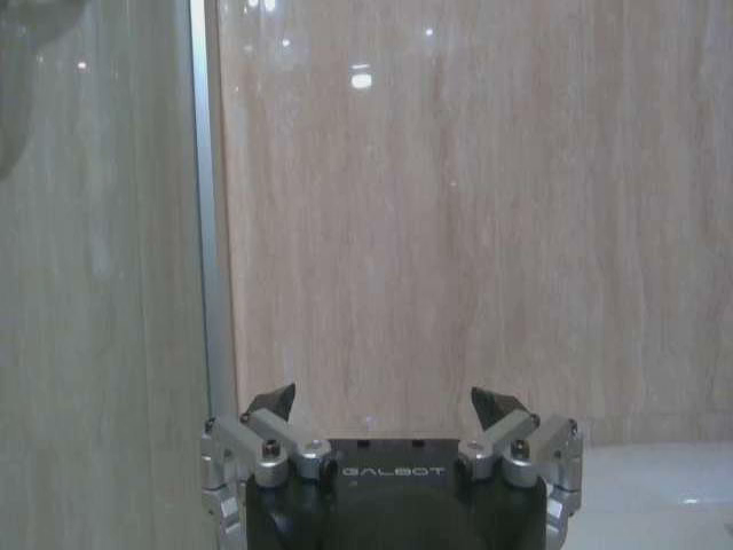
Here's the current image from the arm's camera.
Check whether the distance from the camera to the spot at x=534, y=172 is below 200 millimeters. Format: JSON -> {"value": false}
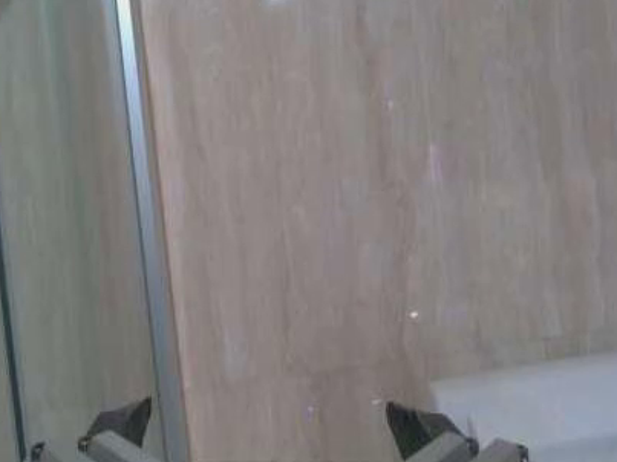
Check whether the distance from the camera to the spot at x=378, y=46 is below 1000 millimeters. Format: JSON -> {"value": true}
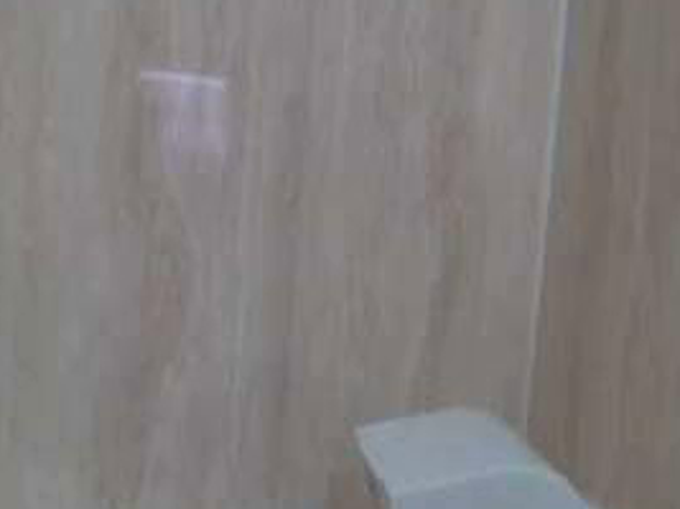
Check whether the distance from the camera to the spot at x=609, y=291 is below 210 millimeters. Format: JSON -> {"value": false}
